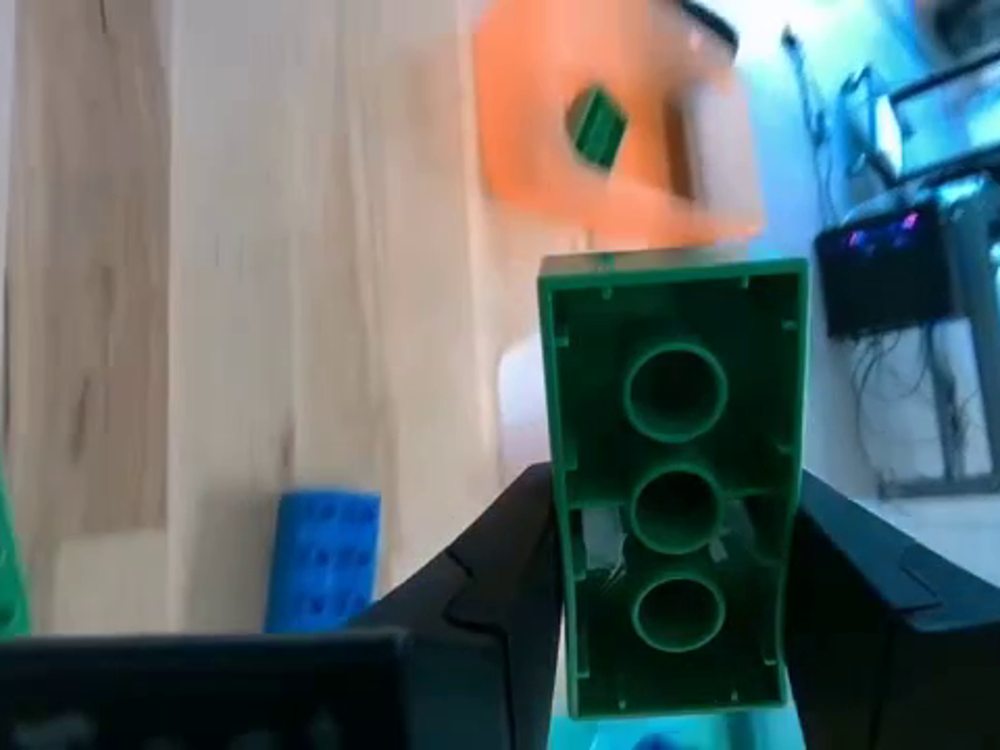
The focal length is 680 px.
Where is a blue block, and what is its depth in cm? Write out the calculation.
Location: (323, 559)
Edges: (273, 557), (376, 569)
Size in pixels = √((376 - 273)² + (569 - 557)²) = 104 px
Actual size ≈ 3.6 cm
Depth = focal length · actual size / size in pixels = 680 · 3.6 / 104 = 23.5 cm
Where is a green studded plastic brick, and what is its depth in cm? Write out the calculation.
Location: (671, 323)
Edges: (555, 488), (798, 474)
Size in pixels = √((798 - 555)² + (488 - 474)²) = 243 px
Actual size ≈ 3.0 cm
Depth = focal length · actual size / size in pixels = 680 · 3.0 / 243 = 8.4 cm
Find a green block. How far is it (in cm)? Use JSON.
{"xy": [596, 121], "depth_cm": 40.0}
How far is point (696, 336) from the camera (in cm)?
8.1
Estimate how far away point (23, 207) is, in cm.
20.7
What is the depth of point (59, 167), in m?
0.216
